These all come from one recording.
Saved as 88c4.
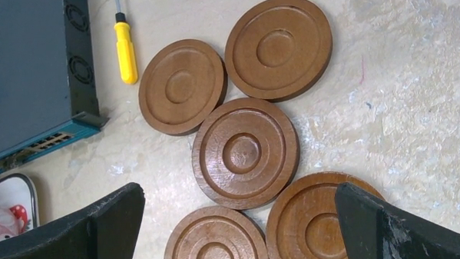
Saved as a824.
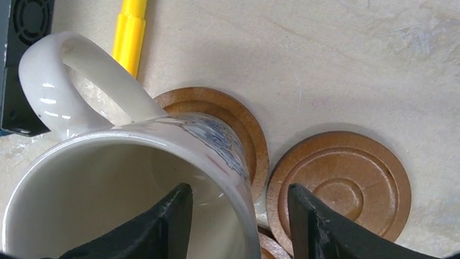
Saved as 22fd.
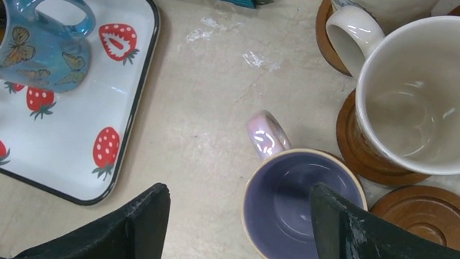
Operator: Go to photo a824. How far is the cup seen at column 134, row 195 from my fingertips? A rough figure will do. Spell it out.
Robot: nine centimetres
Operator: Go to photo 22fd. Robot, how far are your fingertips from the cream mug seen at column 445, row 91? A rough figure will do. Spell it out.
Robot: twenty-one centimetres
